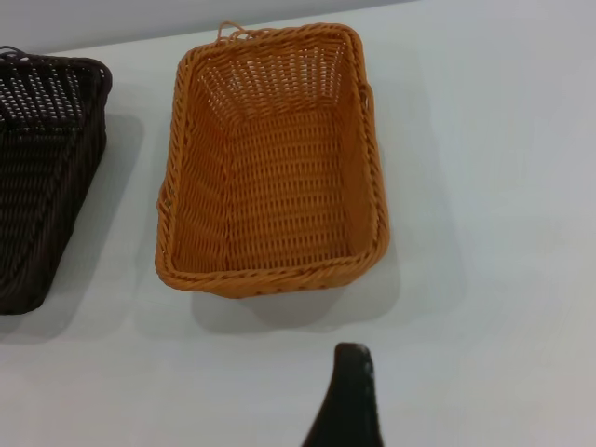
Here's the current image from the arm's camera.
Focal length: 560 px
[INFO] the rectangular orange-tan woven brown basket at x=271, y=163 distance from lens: 618 mm
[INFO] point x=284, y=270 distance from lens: 441 mm
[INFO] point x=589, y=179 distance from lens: 548 mm
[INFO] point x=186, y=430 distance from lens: 481 mm
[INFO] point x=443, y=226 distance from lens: 546 mm
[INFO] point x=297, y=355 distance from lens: 500 mm
